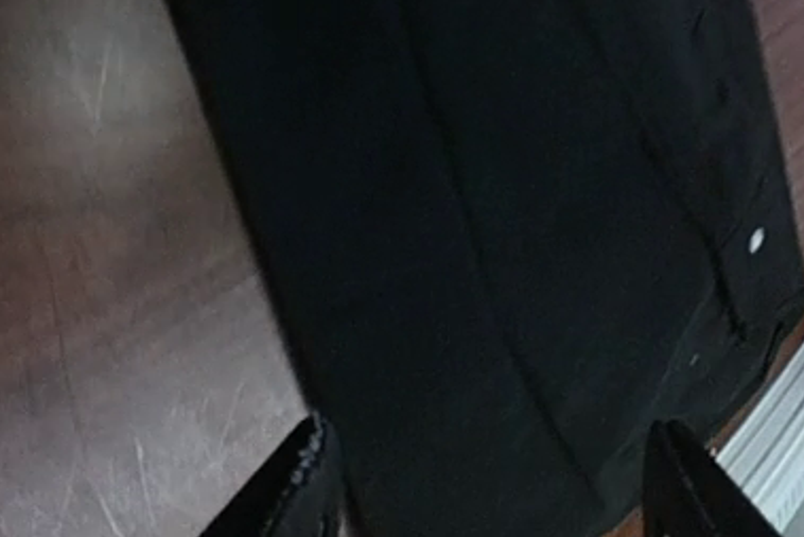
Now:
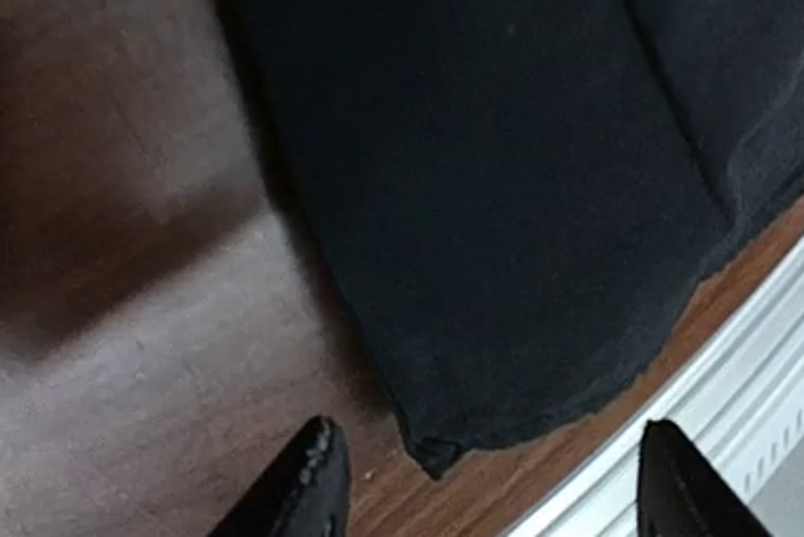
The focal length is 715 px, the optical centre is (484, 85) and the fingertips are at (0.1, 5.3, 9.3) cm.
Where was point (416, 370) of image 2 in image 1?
out of view
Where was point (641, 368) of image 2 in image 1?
out of view
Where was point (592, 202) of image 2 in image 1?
[512, 510]
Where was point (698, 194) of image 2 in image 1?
[581, 492]
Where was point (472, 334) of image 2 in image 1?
out of view
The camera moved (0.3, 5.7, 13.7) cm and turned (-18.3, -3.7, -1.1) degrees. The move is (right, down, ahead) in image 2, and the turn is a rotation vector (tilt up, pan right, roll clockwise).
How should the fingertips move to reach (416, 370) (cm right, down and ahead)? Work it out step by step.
Match in image 1: out of view, so can't triangulate
Depth by eye ~ 15.1 cm
Right of the camera ~ -1.5 cm
Down from the camera ~ 6.4 cm
From the fingertips = (right, down, depth) - fingertips = (-1.5, 6.4, 15.1) - (0.1, 5.3, 9.3) = (-1.6, 1.1, 5.8) cm
Is that point where the fingertips would close? no
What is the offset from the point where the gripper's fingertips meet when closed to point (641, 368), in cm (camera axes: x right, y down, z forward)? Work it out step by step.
Match in image 1: out of view, so can't triangulate
Depth by eye ~ 19.2 cm
Right of the camera ~ 4.5 cm
Down from the camera ~ 8.1 cm
From the fingertips = (right, down, depth) - fingertips = (4.5, 8.1, 19.2) - (0.1, 5.3, 9.3) = (4.4, 2.8, 9.9) cm
Is that point where the fingertips would close? no
